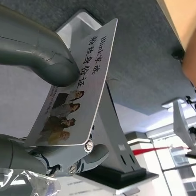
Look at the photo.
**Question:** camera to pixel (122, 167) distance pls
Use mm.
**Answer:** 908

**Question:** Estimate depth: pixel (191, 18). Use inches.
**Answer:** 15

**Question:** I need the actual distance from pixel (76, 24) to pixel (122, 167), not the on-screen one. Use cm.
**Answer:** 92

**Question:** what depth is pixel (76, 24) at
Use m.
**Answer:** 1.26

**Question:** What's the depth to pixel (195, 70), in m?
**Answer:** 0.47

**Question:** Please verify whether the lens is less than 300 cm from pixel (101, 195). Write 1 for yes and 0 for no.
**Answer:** 0

